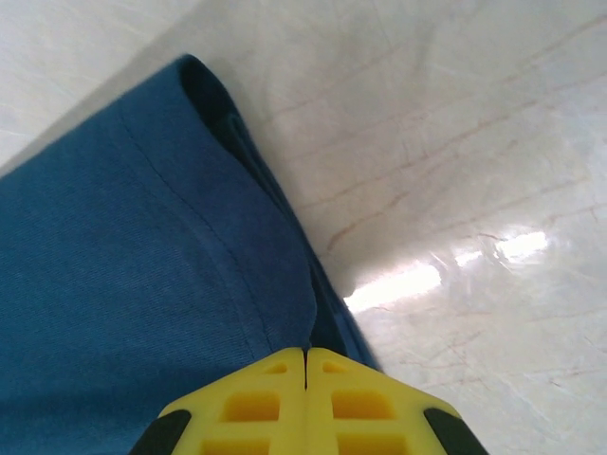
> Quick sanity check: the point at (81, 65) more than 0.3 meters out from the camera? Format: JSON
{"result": false}
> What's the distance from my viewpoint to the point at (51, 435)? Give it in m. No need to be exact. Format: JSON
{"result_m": 0.14}
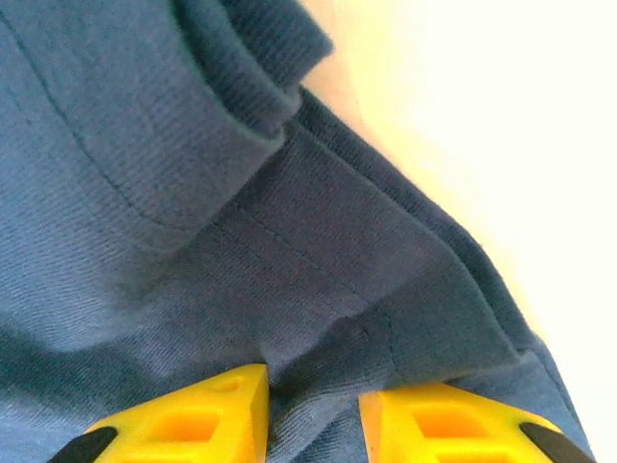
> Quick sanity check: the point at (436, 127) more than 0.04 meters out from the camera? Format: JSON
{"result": true}
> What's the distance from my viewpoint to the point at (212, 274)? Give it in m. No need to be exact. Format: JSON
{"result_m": 0.08}
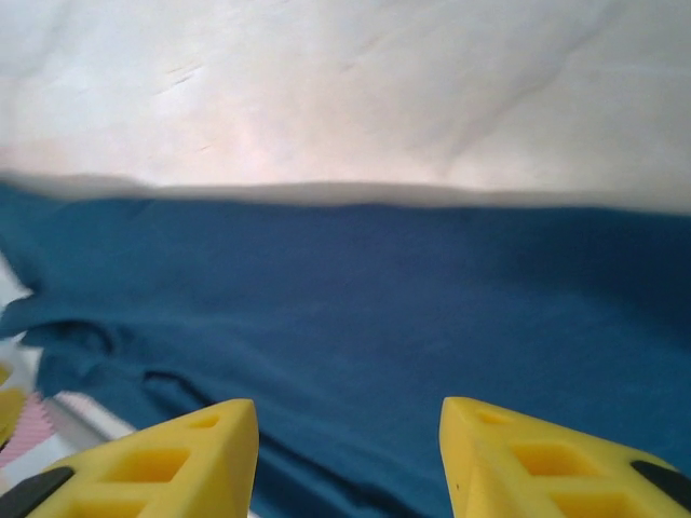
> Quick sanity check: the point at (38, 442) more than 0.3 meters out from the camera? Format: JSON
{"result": true}
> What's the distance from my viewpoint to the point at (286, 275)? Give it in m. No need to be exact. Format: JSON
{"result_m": 0.16}
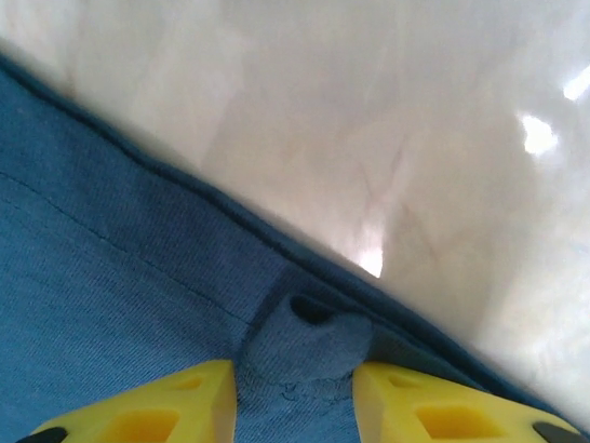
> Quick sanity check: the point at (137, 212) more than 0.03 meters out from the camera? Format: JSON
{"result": true}
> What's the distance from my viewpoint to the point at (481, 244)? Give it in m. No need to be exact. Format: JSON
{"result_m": 0.07}
